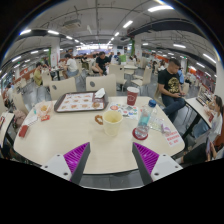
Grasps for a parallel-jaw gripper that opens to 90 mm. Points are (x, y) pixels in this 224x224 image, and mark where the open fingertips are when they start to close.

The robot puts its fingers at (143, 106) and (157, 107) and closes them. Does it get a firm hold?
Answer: Yes

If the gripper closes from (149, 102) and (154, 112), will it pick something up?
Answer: Yes

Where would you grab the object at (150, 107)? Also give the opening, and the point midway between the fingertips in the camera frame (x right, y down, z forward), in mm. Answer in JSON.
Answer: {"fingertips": [[143, 105], [156, 107]], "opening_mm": 64, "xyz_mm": [163, -23, 353]}

